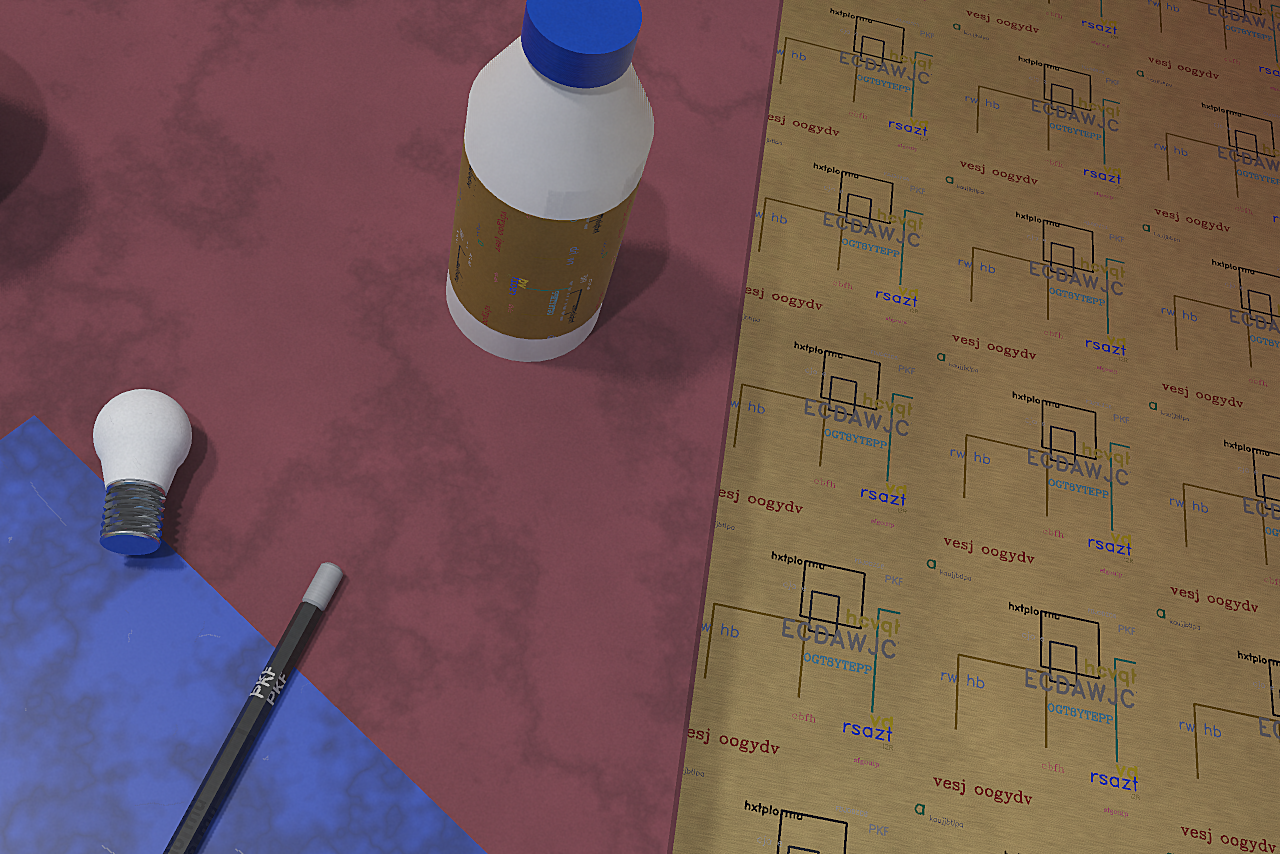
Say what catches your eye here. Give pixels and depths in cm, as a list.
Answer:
- bottle (548, 178): 37.8 cm

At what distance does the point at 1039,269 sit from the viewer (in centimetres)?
150.0

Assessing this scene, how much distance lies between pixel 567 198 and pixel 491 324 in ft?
0.25

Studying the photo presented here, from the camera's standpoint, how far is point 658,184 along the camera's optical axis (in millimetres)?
508

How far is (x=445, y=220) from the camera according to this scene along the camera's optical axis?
19.05 inches

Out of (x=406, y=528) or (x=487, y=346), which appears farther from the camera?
(x=487, y=346)

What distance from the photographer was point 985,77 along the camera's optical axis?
1616mm

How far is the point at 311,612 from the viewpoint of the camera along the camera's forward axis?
40.5cm

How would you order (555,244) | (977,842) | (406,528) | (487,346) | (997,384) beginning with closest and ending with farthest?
(555,244) → (406,528) → (487,346) → (977,842) → (997,384)

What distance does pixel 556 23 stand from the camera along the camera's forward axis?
35.2cm

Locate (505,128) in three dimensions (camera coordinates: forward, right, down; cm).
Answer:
(37.5, -3.6, -8.1)

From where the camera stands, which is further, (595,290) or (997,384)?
(997,384)

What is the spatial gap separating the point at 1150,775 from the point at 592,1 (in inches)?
43.39

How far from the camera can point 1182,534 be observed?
54.36 inches

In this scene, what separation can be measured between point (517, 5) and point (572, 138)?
0.611ft

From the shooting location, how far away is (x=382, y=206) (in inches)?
18.96

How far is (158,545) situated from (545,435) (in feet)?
0.41

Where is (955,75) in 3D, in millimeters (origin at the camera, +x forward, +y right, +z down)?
(1608, 366, -407)
